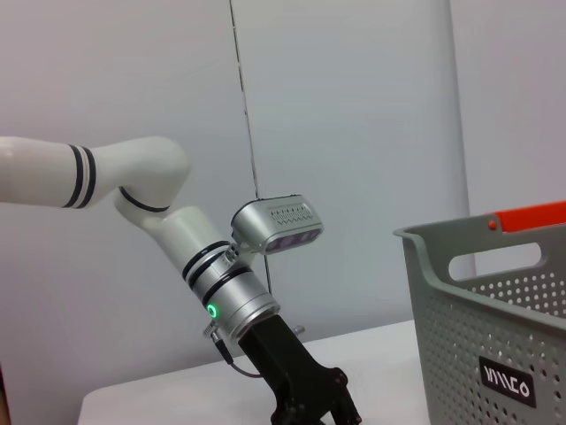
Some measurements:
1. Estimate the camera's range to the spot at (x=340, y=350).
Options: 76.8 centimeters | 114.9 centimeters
76.8 centimeters
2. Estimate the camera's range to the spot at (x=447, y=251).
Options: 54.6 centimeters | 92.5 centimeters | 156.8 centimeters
54.6 centimeters
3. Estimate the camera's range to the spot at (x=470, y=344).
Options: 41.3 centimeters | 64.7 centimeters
41.3 centimeters
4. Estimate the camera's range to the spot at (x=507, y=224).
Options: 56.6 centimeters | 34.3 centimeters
56.6 centimeters
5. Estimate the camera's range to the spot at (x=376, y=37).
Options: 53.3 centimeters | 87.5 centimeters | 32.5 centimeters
87.5 centimeters
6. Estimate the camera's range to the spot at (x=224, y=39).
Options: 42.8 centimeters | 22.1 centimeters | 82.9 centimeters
82.9 centimeters
